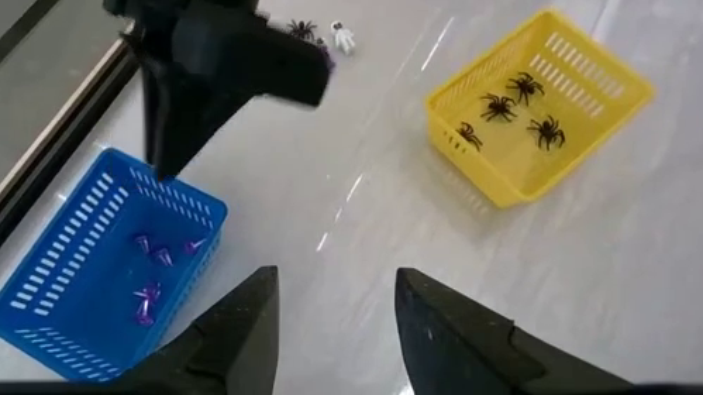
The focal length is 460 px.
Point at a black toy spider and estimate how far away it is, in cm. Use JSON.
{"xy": [526, 85], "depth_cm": 41.7}
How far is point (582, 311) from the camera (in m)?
0.350
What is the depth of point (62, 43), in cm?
152.6
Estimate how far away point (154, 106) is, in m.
0.263
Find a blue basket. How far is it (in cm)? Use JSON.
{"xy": [62, 309], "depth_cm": 36.0}
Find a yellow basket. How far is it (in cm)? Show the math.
Pixel: (598, 92)
Endpoints: (460, 168), (599, 45)
Size in pixels = √((599 − 460)² + (168 − 45)²) = 186 px
Real size ≈ 15.1 cm
Distance from the camera = focal length × real size / size in pixels = 460 × 15.1 / 186 = 37.3 cm
